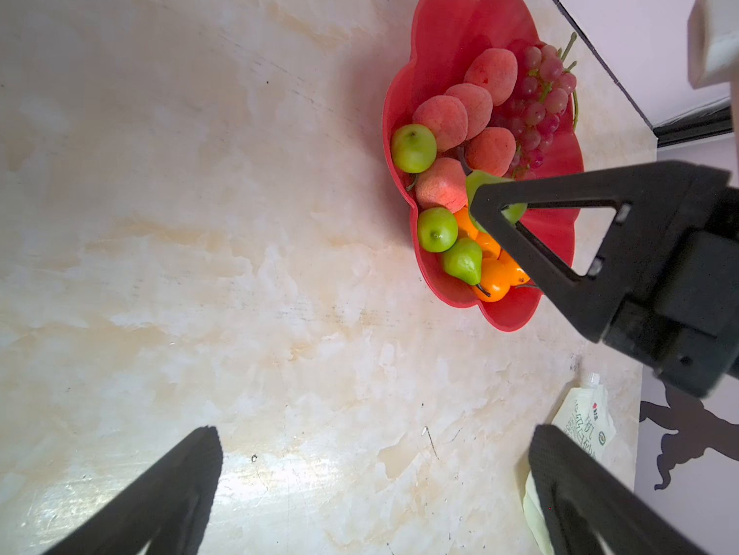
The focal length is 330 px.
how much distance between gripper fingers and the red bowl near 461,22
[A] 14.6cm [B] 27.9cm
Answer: [B]
